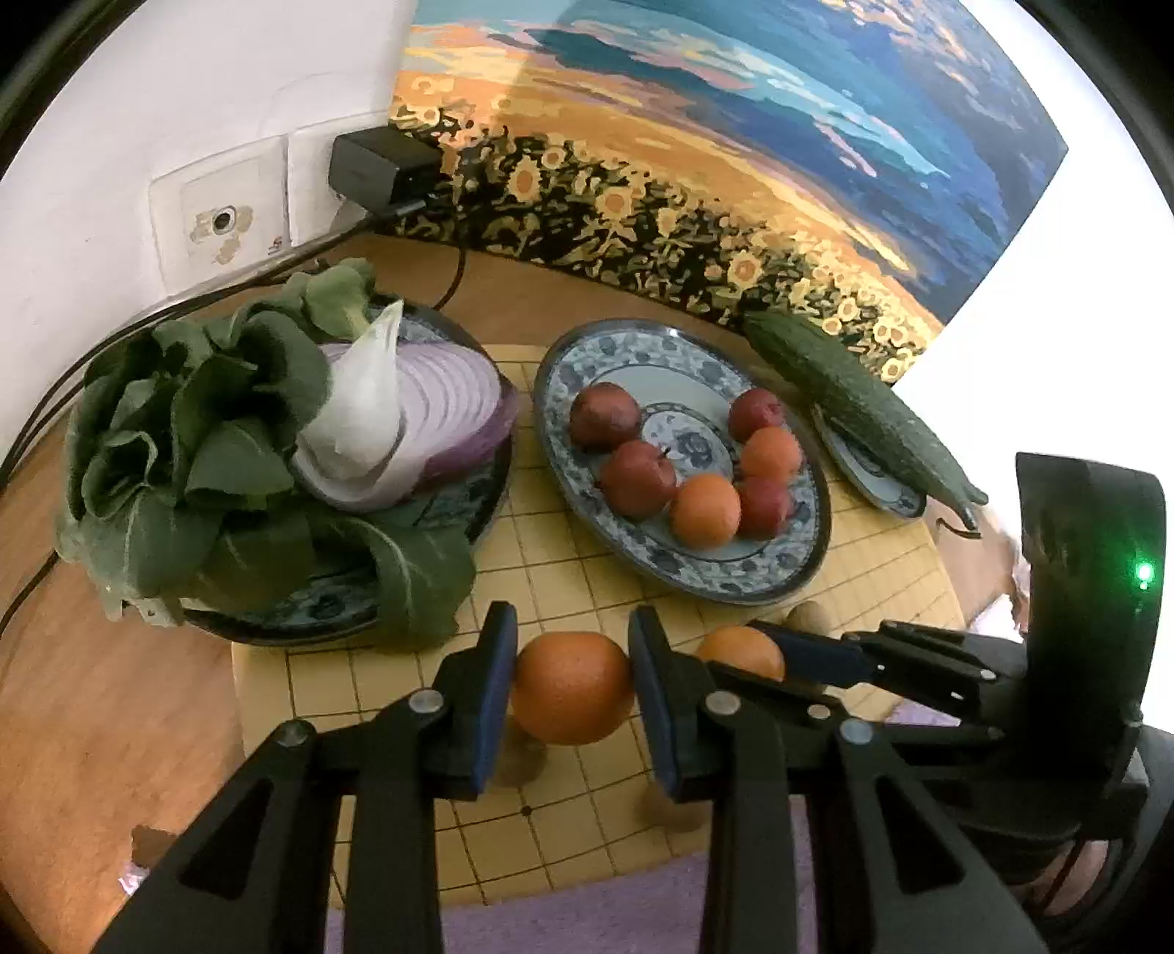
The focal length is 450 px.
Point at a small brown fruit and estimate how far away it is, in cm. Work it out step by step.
Pixel: (605, 415)
Edges: (569, 417), (640, 417)
Span in the image = 640 − 569 = 71 px
True span ≈ 3.1 cm
Distance from the camera = focal length × true span ÷ span in the image = 450 × 3.1 ÷ 71 = 19.6 cm
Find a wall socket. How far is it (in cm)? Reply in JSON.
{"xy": [238, 200], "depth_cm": 16.3}
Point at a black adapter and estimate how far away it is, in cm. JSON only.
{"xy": [385, 170], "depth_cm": 18.8}
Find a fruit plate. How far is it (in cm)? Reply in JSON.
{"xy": [682, 385], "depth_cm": 25.9}
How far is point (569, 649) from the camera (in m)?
0.112
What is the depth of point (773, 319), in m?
0.261
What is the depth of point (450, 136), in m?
0.215
